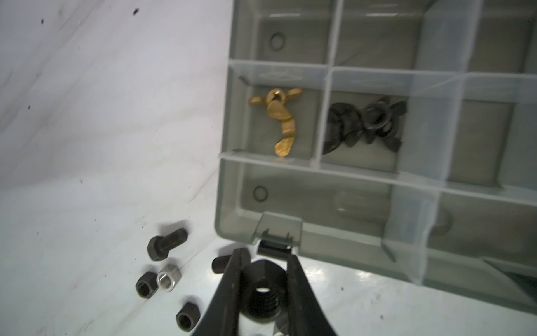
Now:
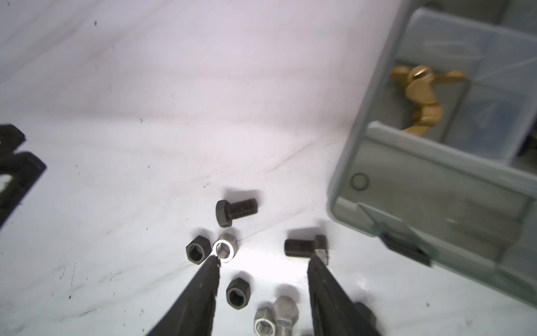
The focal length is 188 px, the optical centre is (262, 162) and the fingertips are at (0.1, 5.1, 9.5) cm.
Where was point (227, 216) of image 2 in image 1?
[157, 250]
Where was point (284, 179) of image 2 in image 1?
[203, 205]
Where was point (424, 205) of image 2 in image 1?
[314, 202]
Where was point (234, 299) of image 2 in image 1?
[184, 323]
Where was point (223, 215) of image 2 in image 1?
[154, 251]
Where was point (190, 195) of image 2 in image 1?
[133, 236]
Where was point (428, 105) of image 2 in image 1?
[285, 121]
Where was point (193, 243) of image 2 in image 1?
[141, 280]
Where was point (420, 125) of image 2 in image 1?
[286, 137]
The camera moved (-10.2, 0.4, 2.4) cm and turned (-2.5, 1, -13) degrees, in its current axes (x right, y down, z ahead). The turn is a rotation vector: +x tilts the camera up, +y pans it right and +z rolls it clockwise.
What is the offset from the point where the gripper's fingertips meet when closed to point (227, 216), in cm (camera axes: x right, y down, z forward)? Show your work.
In image 1: (157, 250)
Lens distortion: small
With the camera's turn undone = (157, 250) rotated by (2.5, -1, 13) degrees = (138, 215)
Shift in x = 138 - 227 = -89 px
Pixels from centre = 138 - 262 = -124 px
Depth = (focal length · move right - pixels from centre · move ahead) / shift = (188 · (-10.2) - (-124) · 2.4) / (-89) = (-1917.6 - (-297.6)) / (-89) = -1620 / (-89) = 18.2 cm
Right of the camera ≈ -3.5 cm
Down from the camera ≈ 4.8 cm
Offset = (right, down, depth) - fingertips = (-3.5, 4.8, 18.2) - (0.1, 5.1, 9.5) = (-3.6, -0.3, 8.7) cm
Between the fingers? no
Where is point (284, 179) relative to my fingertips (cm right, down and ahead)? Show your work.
In image 1: (203, 205)
Lens distortion: small
With the camera's turn undone = (203, 205) rotated by (2.5, -1, 13) degrees = (193, 182)
Shift in x = 193 - 284 = -91 px
Pixels from centre = 193 - 262 = -69 px
Depth = (focal length · move right - pixels from centre · move ahead) / shift = (188 · (-10.2) - (-69) · 2.4) / (-91) = (-1917.6 - (-165.6)) / (-91) = -1752 / (-91) = 19.3 cm
Right of the camera = (x - centre x) · depth / focal length = (284 - 262) · 19.3 / 188 = 2.3 cm
Down from the camera = (y - centre y) · depth / focal length = (179 - 162) · 19.3 / 188 = 1.7 cm
Offset = (right, down, depth) - fingertips = (2.3, 1.7, 19.3) - (0.1, 5.1, 9.5) = (2.2, -3.4, 9.8) cm
Between the fingers? no
